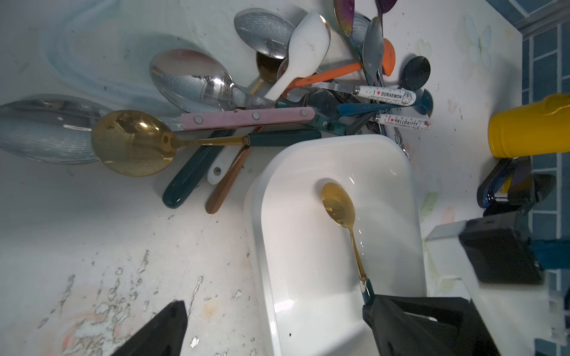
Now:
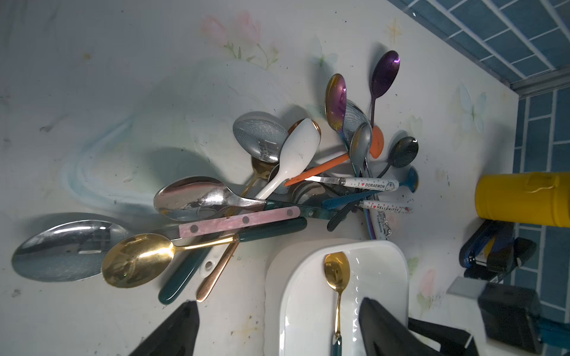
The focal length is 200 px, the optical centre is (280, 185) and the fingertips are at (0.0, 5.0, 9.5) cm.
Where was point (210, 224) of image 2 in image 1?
[216, 117]
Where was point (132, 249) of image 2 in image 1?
[127, 121]
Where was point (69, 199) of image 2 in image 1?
[50, 77]
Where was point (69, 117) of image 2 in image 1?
out of view
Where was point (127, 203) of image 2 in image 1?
[119, 92]
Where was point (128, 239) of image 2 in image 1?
[121, 112]
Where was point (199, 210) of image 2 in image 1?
[202, 98]
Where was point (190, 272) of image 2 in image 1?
[197, 174]
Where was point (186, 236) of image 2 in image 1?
[190, 127]
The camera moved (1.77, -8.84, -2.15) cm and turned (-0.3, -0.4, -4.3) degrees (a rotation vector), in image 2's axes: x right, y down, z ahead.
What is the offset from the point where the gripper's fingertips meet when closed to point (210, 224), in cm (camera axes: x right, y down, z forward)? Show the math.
In image 1: (216, 117)
Lens distortion: small
Corrected for the turn = (216, 117) rotated by (0.3, 0.4, 4.3) degrees = (223, 111)
Parallax in y = 111 − 224 = -113 px
Pixels from centre = 111 − 185 = -74 px
Depth = (focal length × move down − pixels from centre × move ahead) / parallax = (200 × (-8.84) − (-74) × (-2.15)) / (-113) = (-1768 − 159.1) / (-113) = -1927.1 / (-113) = 17.1 cm
Right of the camera = (x − centre x) × depth / focal length = (210 − 280) × 17.1 / 200 = -6.0 cm
Down from the camera = (y − centre y) × depth / focal length = (224 − 185) × 17.1 / 200 = 3.3 cm
From the fingertips = (right, down, depth) − fingertips = (-6.0, 3.3, 17.1) − (0.0, 5.0, 9.5) = (-6.0, -1.7, 7.6) cm
Between the fingers? no
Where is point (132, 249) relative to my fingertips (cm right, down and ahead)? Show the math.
In image 1: (127, 121)
Lens distortion: small
Corrected for the turn = (127, 121) rotated by (0.3, 0.4, 4.3) degrees = (134, 109)
Parallax in y = 109 − 249 = -140 px
Pixels from centre = 109 − 185 = -76 px
Depth = (focal length × move down − pixels from centre × move ahead) / parallax = (200 × (-8.84) − (-76) × (-2.15)) / (-140) = (-1768 − 163.4) / (-140) = -1931.4 / (-140) = 13.8 cm
Right of the camera ≈ -10.2 cm
Down from the camera ≈ 4.1 cm
From the fingertips = (right, down, depth) − fingertips = (-10.2, 4.1, 13.8) − (0.0, 5.0, 9.5) = (-10.2, -0.9, 4.3) cm
Between the fingers? no
